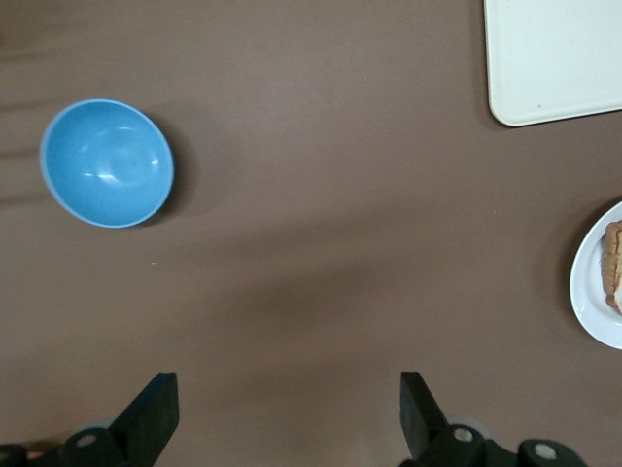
distance from point (501, 172) to the white plate @ (591, 292) = 8 inches
estimated depth of point (501, 172) = 19 inches
point (284, 312) distance from point (601, 298) = 17 inches
the white plate @ (591, 292) distance to camera = 20 inches
range to point (261, 286) = 19 inches
depth of point (179, 352) = 20 inches
